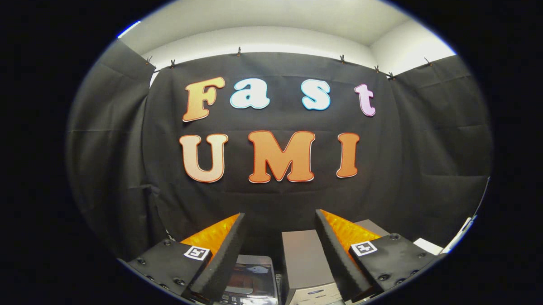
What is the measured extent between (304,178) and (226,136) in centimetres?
51.2

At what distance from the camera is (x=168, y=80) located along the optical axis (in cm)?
77.3

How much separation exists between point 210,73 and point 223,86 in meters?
0.180

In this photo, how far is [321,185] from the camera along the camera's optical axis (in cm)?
81.8

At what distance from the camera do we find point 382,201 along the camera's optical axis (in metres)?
0.827

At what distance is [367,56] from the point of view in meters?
0.921

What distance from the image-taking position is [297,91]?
82.2cm

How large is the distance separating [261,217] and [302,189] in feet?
1.044

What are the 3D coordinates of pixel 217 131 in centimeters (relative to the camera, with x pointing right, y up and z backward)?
(-31.3, 13.4, -79.0)

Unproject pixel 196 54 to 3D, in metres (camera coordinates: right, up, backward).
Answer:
(-0.649, 0.934, -0.805)

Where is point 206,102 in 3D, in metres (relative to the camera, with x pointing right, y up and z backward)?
(-0.411, 0.361, -0.801)

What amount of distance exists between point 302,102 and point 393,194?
111.3cm

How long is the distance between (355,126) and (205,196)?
1.085m

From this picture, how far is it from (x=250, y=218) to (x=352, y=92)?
47.20 inches

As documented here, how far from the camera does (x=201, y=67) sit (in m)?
0.797

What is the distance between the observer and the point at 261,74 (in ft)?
2.681

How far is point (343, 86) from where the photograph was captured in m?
0.846

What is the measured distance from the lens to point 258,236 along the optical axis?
80.5cm
